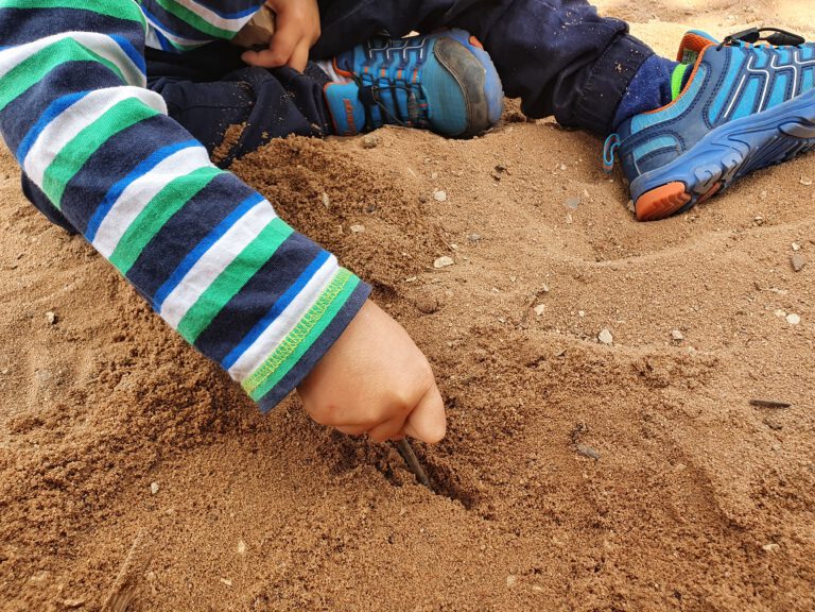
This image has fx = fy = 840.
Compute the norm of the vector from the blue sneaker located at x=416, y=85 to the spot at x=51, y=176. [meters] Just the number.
0.372

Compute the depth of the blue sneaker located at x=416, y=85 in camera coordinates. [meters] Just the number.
0.721

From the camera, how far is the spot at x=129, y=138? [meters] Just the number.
0.421

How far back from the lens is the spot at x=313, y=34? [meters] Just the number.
0.725

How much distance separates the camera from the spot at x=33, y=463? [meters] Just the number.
0.444

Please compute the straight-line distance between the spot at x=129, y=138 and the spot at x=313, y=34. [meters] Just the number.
0.344

